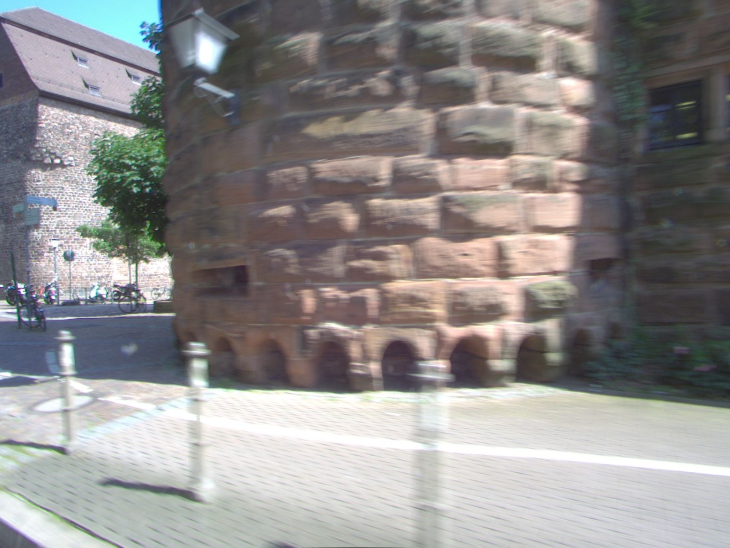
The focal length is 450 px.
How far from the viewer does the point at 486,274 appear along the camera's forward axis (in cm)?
466

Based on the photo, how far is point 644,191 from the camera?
5.96m

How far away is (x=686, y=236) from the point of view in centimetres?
574

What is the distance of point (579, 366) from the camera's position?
537cm

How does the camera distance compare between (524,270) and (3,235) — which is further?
(3,235)

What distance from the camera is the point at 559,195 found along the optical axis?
4.86 meters

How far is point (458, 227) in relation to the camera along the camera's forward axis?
4540 mm

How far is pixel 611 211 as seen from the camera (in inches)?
207

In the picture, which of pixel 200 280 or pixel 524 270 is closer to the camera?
pixel 524 270

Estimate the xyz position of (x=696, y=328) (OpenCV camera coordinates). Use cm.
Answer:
(417, 66, 574)

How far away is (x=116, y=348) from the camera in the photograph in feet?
26.4

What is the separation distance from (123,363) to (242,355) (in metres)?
2.65

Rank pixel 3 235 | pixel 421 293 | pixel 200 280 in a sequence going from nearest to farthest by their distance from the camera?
1. pixel 421 293
2. pixel 200 280
3. pixel 3 235

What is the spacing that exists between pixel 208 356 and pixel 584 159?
16.2 ft

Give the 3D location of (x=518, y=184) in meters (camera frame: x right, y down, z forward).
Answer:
(1.59, -0.89, 4.70)

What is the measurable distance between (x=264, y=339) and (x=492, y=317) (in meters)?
2.48

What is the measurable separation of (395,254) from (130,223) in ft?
50.0

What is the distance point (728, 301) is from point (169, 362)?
24.3 feet

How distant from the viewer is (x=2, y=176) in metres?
33.6

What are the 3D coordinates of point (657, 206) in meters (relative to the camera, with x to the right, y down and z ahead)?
(3.77, -0.84, 5.90)

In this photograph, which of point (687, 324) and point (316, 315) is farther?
point (687, 324)

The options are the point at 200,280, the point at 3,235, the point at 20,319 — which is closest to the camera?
the point at 200,280

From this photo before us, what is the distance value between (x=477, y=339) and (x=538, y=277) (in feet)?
3.09
